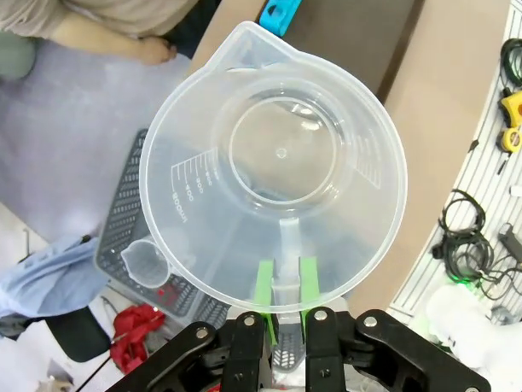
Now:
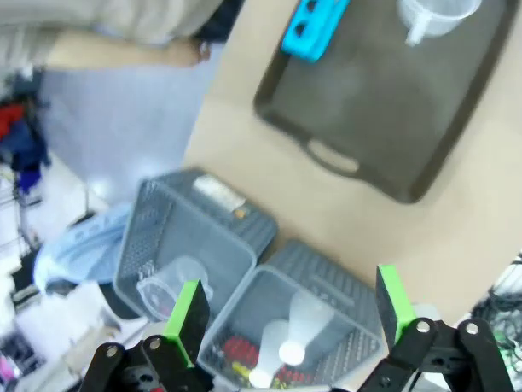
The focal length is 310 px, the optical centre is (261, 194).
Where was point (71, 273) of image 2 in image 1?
[22, 306]
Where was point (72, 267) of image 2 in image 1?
[24, 299]
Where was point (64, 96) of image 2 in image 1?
[5, 133]
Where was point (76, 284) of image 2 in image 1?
[28, 322]
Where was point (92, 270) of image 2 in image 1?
[44, 303]
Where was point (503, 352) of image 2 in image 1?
[473, 284]
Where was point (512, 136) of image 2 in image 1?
[433, 80]
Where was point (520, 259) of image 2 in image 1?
[462, 196]
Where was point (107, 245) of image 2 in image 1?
[58, 275]
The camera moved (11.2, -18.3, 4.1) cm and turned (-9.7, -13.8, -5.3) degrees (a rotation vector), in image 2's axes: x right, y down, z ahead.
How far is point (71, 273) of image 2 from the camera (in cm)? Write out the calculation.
Match in image 1: (22, 306)
Lens distortion: too large to triangulate
Depth ~ 127.5 cm
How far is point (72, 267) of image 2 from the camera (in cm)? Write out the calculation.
Match in image 1: (24, 299)
Lens distortion: too large to triangulate
Depth ~ 128.6 cm
